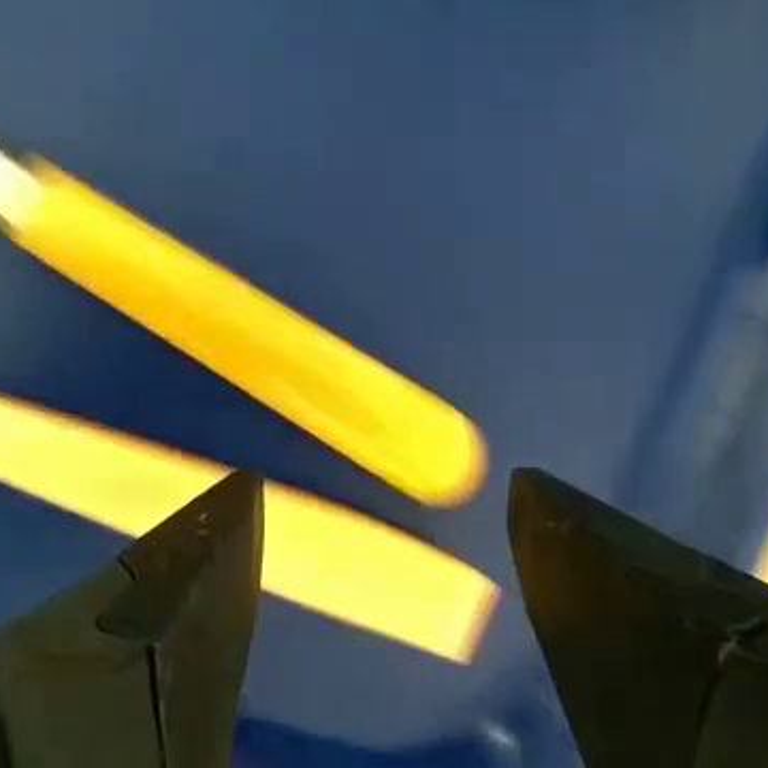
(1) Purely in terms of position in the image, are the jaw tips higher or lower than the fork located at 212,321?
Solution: lower
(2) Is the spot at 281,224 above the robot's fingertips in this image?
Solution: yes
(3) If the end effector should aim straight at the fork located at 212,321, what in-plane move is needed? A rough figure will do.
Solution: 3 centimeters left; 2 centimeters up
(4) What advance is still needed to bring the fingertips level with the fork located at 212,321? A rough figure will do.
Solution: 3 centimeters
